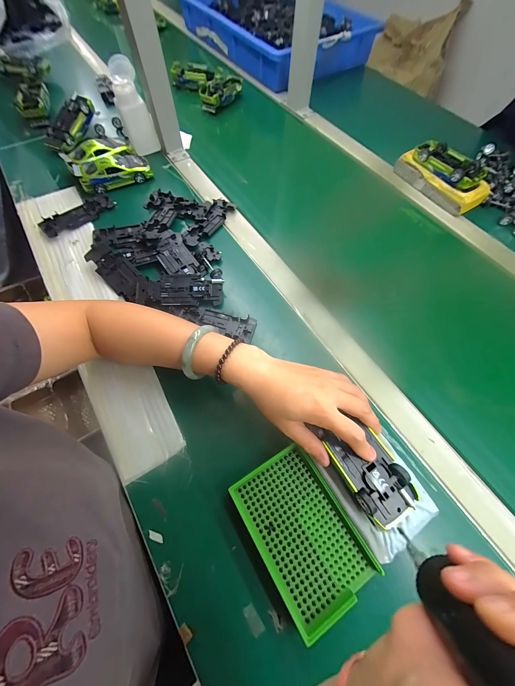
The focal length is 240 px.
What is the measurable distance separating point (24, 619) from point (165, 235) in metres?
0.42

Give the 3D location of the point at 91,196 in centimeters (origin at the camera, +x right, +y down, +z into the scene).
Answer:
(-31.0, -27.4, 45.6)

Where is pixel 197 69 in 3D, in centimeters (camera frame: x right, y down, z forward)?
(-15.2, -69.8, 62.2)

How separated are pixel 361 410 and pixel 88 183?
58.7 centimetres

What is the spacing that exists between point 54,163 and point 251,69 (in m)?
0.57

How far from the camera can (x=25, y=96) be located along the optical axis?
0.58 meters

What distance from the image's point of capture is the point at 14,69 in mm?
622

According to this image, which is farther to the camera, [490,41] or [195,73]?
[490,41]

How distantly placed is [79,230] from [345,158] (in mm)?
588

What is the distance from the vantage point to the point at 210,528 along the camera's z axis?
26.2 cm

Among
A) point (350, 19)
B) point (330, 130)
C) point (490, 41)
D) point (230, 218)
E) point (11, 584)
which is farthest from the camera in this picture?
point (490, 41)

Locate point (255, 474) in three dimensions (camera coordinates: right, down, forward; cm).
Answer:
(-0.2, 14.4, 26.6)

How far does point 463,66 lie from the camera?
1.11 meters

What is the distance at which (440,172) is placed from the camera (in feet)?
1.47

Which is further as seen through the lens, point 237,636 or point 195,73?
point 195,73

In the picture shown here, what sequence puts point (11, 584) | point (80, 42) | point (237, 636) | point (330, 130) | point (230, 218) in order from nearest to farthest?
point (11, 584) → point (237, 636) → point (230, 218) → point (330, 130) → point (80, 42)

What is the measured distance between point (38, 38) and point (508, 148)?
134.0 centimetres

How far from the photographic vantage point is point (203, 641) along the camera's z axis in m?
0.22

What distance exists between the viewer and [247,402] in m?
0.33

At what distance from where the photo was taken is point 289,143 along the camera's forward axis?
66.4cm

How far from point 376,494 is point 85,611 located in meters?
0.23

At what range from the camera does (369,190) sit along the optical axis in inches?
22.29

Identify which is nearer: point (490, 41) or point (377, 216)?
point (377, 216)
